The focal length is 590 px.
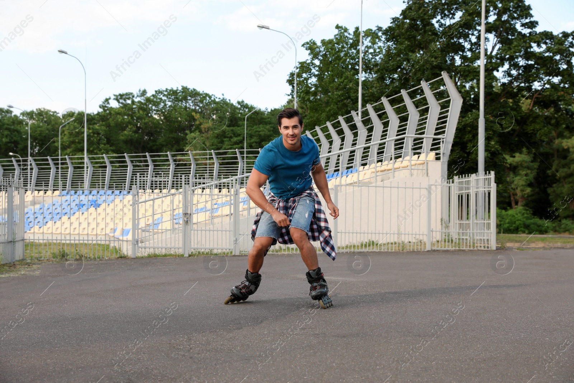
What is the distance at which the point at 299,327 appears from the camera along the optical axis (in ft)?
13.1

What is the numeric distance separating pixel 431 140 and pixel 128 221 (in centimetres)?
1091

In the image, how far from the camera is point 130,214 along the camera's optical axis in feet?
70.7

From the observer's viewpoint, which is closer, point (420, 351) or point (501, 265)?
point (420, 351)

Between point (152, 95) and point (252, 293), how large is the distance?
60967mm

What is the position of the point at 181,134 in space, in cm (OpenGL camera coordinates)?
(-1110, 599, -6153)

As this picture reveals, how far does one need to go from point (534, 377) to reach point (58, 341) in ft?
9.11

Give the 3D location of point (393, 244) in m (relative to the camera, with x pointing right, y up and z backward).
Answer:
(2.46, -1.22, -13.60)

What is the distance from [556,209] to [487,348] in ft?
155

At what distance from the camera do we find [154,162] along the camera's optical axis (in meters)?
29.3

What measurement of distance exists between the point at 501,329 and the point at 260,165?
215cm

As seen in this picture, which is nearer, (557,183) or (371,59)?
(371,59)

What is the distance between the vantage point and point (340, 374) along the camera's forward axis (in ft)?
9.43

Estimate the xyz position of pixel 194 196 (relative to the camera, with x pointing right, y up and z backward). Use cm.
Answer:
(-198, -12, -1261)

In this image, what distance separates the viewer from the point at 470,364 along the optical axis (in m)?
3.06

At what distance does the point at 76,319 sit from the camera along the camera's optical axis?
177 inches

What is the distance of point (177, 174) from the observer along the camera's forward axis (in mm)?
28984

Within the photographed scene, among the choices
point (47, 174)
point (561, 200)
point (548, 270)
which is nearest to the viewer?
point (548, 270)

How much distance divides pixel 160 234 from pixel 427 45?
1770cm

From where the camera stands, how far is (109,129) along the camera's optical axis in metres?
59.2

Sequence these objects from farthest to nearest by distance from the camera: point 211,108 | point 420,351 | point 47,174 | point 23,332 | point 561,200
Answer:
point 211,108
point 561,200
point 47,174
point 23,332
point 420,351

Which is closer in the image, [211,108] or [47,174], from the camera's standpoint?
[47,174]

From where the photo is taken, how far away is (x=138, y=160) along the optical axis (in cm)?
3519
